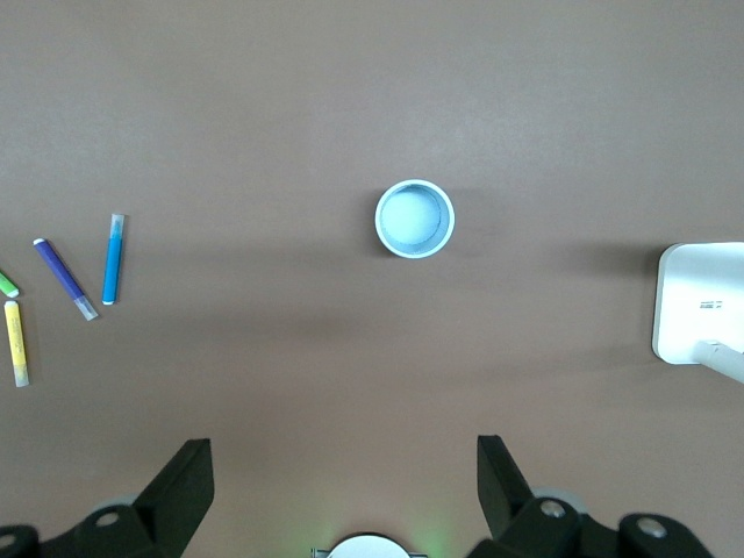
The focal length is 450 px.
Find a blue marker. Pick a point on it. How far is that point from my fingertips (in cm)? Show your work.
Where the fingertips would meet: at (345, 444), depth: about 16.4 cm
Blue marker: at (112, 258), depth: about 62.6 cm
Ahead = object depth - fingertip depth = 62.6 - 16.4 = 46.2 cm
Right of the fingertips: about -35.7 cm
Down from the fingertips: about -9.1 cm
Total distance = sqrt(ahead^2 + right^2 + down^2) = sqrt(46.2^2 + (-35.7)^2 + (-9.1)^2) = 59.1 cm
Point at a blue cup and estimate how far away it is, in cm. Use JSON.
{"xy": [414, 219], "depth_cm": 59.9}
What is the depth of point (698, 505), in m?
0.680
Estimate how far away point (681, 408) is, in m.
0.649
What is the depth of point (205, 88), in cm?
58.3
